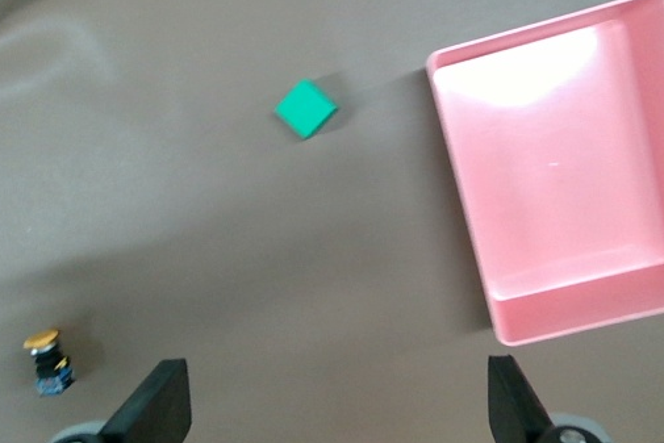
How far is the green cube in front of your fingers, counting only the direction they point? Approximately 42.2 centimeters.
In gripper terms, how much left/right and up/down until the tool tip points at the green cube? Left: 5.9 centimeters; up: 9.2 centimeters.
